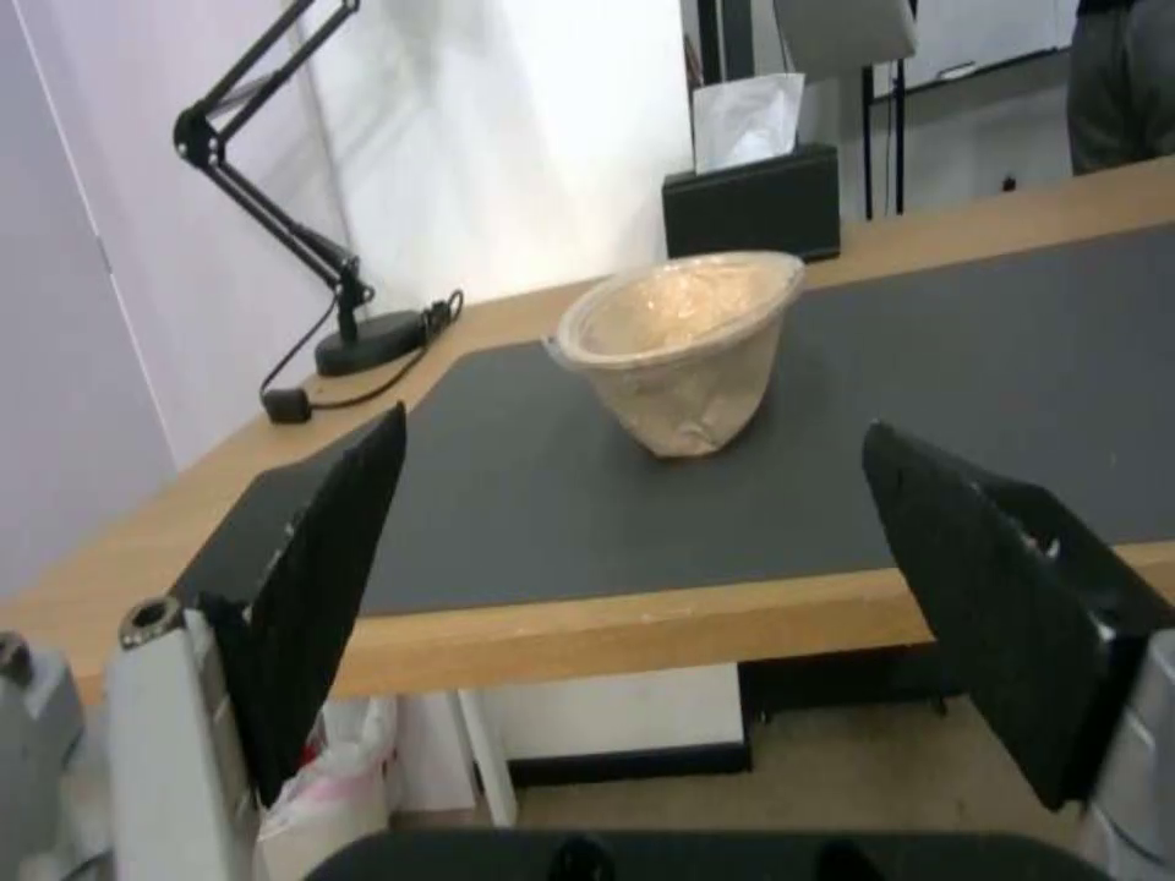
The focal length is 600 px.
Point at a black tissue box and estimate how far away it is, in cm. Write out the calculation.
Pixel: (777, 203)
Opposite edges: (662, 206), (838, 202)
Span in the image = √((838 − 662)² + (206 − 202)²) = 176 px
Physical span ≈ 19.7 cm
Distance from the camera = focal length × physical span / span in the image = 600 × 19.7 / 176 = 67.2 cm
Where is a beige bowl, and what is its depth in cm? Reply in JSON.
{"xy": [675, 381], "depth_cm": 31.8}
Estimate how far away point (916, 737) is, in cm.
113.1
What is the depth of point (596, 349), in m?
0.38
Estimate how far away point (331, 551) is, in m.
0.09
